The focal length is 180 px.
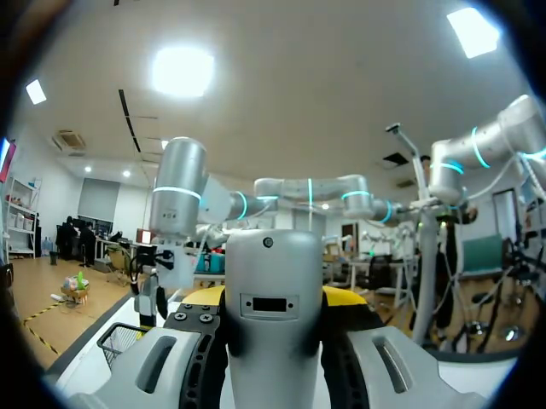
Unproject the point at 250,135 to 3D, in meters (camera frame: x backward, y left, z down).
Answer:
(-2.558, 0.411, -1.156)

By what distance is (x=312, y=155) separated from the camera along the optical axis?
3.081 m

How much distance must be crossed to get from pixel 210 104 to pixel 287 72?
1.029 meters

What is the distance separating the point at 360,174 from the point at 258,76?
2.970m

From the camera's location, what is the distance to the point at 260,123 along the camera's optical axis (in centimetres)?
228.0

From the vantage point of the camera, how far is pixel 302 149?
2924mm

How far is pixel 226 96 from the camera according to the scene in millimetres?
1761

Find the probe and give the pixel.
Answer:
(273, 316)

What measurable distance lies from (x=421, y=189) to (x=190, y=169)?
108.1 cm

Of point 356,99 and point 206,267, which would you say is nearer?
point 206,267

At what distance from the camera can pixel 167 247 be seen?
0.262 m

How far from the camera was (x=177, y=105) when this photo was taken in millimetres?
1756

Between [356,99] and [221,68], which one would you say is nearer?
[221,68]

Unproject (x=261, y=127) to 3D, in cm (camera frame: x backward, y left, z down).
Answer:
(-238.6, 22.9, -119.8)

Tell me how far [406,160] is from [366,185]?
3.127 metres

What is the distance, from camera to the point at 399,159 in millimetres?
2788

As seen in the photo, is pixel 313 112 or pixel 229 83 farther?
pixel 313 112

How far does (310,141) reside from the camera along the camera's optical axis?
2650mm
